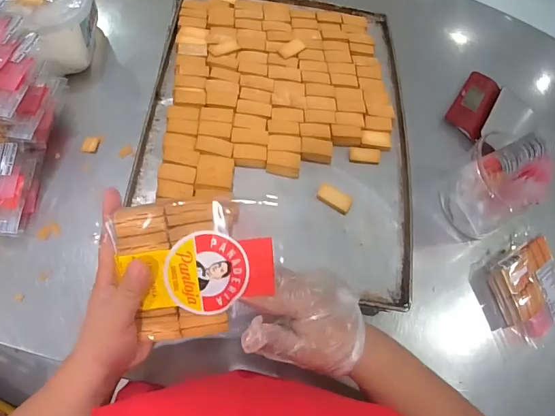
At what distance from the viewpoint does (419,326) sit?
1.546ft

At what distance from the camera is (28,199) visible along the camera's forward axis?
44.1 cm

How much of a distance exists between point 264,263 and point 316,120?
9.52 inches

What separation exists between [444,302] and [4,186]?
1.827 feet

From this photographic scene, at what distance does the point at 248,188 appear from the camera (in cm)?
46.0

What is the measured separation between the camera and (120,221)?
291mm

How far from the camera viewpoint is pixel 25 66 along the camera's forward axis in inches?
14.48

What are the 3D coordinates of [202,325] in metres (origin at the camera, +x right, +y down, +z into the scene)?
(-0.057, 0.091, 0.311)

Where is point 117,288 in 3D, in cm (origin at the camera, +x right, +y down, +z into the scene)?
(-11.3, 5.7, 27.8)

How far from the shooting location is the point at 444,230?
52.3 centimetres

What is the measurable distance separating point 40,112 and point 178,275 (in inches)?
12.02

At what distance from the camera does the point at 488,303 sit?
0.49 m

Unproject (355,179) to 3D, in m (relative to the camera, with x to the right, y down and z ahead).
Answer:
(0.092, -0.034, 0.486)

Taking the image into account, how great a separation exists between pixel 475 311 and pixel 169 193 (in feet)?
1.33

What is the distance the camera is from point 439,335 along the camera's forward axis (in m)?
0.47

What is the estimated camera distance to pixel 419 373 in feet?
1.08
